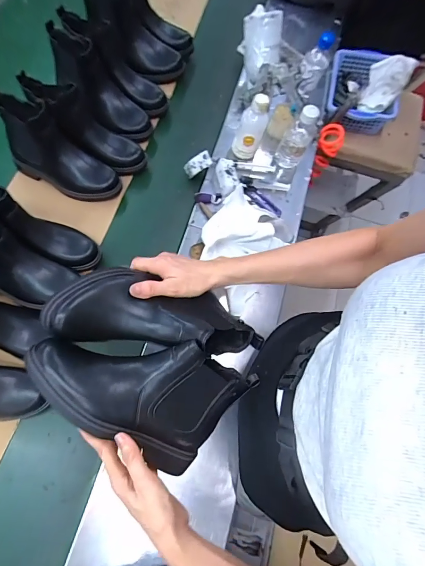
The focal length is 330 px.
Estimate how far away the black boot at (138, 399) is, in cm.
41.7
